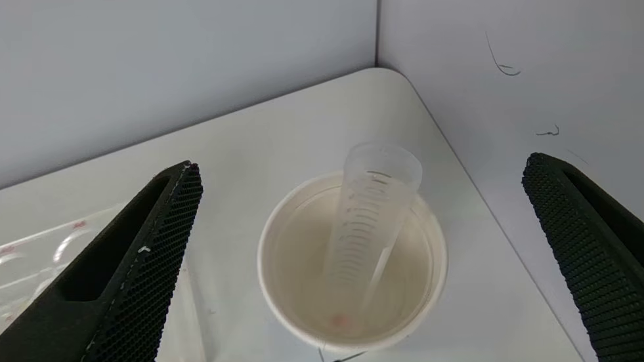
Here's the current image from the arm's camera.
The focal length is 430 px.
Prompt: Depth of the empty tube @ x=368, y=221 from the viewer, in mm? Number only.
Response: 186

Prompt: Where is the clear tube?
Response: In the round white container

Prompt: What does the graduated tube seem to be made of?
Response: Plastic

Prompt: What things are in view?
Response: Clear graduated tube, round white container, clear tray, black gripper fingers

